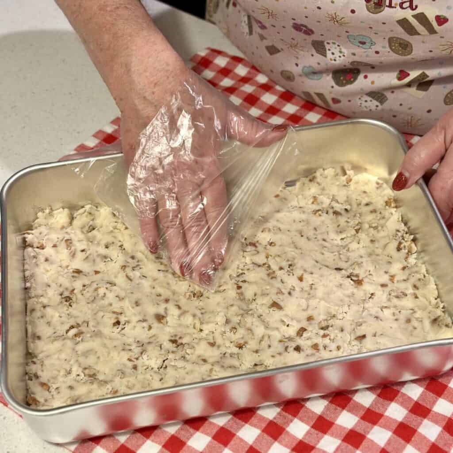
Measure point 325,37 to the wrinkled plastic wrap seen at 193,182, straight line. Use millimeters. 200
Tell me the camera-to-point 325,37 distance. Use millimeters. 910
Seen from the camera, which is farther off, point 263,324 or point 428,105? point 428,105
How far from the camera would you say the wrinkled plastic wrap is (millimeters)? 823
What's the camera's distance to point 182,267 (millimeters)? 826
